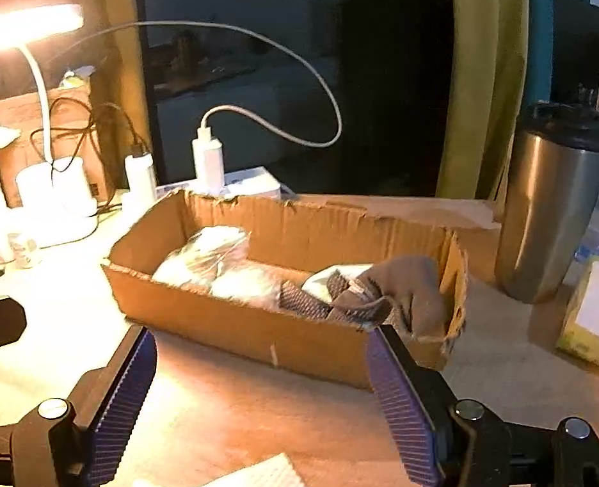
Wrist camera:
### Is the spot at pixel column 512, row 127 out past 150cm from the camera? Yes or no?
no

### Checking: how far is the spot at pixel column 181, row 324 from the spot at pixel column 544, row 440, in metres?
I get 0.258m.

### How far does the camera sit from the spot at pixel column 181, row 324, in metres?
I'd say 0.282m.

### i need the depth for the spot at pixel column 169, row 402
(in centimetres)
Maybe 24.7cm.

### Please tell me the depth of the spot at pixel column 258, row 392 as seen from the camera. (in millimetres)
About 258mm from the camera.

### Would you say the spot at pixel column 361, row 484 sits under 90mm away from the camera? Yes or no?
no

